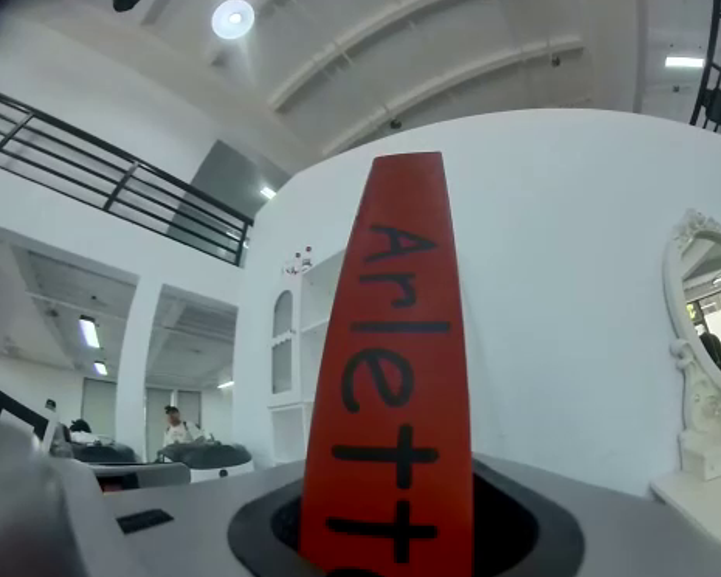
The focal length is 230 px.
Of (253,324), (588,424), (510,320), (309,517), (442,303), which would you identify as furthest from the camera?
(253,324)

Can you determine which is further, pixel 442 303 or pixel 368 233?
pixel 368 233

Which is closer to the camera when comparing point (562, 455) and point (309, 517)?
point (309, 517)

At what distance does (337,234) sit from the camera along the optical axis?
162.9cm

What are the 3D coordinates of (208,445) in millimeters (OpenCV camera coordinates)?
(-909, 834, 1070)

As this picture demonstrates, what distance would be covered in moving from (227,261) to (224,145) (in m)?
2.524

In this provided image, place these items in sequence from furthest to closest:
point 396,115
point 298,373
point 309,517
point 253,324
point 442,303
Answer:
1. point 396,115
2. point 253,324
3. point 298,373
4. point 442,303
5. point 309,517

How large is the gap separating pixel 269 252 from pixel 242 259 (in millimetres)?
910

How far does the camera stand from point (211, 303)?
229.4 cm

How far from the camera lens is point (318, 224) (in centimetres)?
186.3

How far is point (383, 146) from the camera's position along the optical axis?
1.865 meters

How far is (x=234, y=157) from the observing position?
386.3 centimetres

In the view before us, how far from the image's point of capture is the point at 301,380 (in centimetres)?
97.4

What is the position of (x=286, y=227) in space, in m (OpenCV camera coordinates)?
(-0.714, -0.589, 2.270)

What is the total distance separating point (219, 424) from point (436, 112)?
7.649 m

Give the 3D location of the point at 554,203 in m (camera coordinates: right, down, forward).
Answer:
(0.822, -0.414, 0.807)

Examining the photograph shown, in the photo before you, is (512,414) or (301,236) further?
(301,236)

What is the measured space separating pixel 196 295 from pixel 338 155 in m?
1.947

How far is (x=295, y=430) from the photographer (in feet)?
3.581

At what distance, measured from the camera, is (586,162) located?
0.770 meters

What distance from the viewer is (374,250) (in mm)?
100

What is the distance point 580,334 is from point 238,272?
9.582 ft

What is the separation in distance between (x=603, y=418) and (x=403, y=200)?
904 mm
